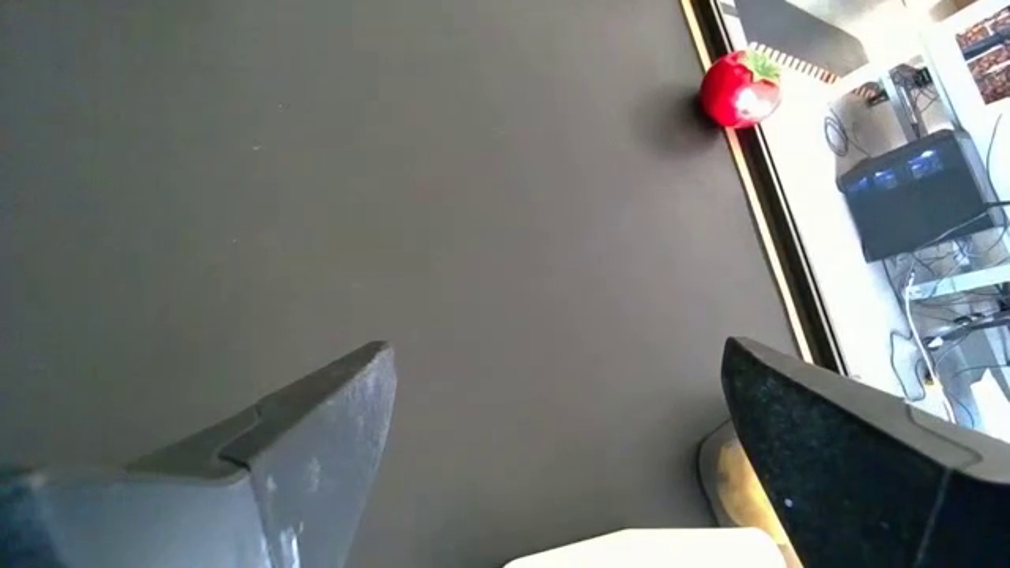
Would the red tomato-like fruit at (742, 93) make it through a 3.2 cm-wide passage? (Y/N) N.
